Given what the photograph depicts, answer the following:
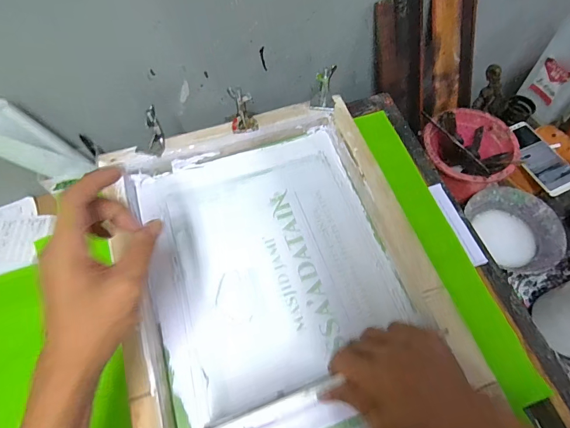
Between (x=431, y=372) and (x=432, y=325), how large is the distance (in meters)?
0.121

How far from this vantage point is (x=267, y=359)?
42.1 centimetres

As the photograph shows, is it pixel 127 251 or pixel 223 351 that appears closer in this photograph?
pixel 127 251

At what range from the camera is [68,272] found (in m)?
0.266

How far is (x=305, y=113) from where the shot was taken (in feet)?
1.801

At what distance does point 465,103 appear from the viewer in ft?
2.315

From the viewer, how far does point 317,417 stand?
1.258ft

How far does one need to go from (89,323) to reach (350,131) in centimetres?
40.0

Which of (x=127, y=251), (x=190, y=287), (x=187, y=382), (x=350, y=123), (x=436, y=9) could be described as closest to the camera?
(x=127, y=251)

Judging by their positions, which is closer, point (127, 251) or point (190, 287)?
point (127, 251)

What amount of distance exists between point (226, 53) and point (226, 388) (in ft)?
1.603

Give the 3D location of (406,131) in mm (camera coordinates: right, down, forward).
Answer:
(193, -131, 572)

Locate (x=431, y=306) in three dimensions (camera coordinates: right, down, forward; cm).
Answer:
(16.6, 10.4, 40.6)

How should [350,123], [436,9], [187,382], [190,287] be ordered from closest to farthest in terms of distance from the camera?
1. [187,382]
2. [190,287]
3. [350,123]
4. [436,9]

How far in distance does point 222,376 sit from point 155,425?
0.080m

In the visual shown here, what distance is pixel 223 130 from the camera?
0.531 m

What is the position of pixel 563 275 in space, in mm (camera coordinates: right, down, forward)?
(477, 105, 605)

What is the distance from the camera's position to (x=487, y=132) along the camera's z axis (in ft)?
2.087

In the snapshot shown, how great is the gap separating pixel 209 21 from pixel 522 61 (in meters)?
0.640

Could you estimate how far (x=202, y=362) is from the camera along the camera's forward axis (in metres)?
0.418

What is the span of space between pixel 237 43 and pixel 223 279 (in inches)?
14.67

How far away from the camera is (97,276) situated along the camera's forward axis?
27.5 centimetres
